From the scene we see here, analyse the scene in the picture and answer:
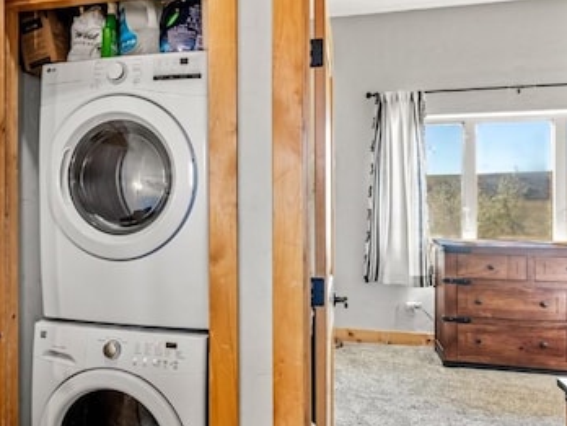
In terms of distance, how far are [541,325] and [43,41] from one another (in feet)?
12.6

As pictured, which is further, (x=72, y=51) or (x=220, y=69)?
(x=72, y=51)

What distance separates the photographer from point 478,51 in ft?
15.3

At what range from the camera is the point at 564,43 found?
4.55 metres

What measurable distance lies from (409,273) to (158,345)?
3.37 metres

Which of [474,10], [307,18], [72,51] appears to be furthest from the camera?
[474,10]

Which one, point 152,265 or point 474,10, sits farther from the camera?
point 474,10

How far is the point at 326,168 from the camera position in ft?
6.19

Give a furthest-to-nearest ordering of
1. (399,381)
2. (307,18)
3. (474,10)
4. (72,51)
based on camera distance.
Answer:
(474,10)
(399,381)
(72,51)
(307,18)

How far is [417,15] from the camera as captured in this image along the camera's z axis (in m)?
4.74

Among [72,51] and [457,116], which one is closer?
[72,51]

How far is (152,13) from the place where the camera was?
6.10 feet

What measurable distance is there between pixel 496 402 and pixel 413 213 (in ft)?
5.39

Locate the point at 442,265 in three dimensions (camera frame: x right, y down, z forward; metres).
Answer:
(1.20, 0.40, 4.37)

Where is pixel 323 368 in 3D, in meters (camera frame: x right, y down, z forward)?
(0.13, 0.53, 1.89)

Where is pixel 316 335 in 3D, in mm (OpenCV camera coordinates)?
(97, 388, 1741)

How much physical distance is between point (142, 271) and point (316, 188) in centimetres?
64

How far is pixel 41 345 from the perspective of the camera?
5.80ft

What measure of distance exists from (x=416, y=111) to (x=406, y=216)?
88cm

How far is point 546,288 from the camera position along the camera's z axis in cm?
416

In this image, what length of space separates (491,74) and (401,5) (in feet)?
3.02

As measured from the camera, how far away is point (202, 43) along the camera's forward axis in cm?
181

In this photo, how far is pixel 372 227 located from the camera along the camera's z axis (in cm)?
474
